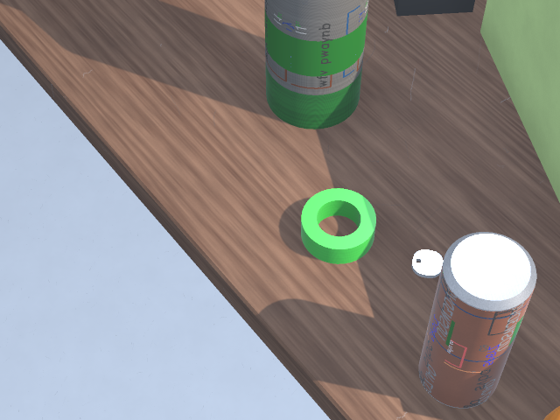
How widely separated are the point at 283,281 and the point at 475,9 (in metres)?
0.324

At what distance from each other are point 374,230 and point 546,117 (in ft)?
0.525

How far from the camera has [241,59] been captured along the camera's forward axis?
0.863 m

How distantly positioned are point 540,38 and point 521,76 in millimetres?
54

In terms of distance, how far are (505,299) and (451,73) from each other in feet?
1.070

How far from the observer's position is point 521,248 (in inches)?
23.36

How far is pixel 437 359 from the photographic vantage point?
64.1 centimetres

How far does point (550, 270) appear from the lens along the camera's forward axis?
74.1 centimetres

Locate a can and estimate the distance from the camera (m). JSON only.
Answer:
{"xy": [475, 318], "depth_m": 0.582}

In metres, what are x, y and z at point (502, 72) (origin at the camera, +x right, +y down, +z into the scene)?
(0.182, -0.113, 0.846)

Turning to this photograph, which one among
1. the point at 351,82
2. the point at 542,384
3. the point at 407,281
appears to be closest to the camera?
the point at 542,384

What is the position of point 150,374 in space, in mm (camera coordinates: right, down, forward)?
(-196, 249, 1572)

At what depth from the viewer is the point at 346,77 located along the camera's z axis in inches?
30.76

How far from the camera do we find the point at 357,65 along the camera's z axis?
0.784 meters

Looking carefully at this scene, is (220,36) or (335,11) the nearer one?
(335,11)

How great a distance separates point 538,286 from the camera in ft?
2.406

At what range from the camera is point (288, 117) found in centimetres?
81.6

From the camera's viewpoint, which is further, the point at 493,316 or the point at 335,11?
the point at 335,11
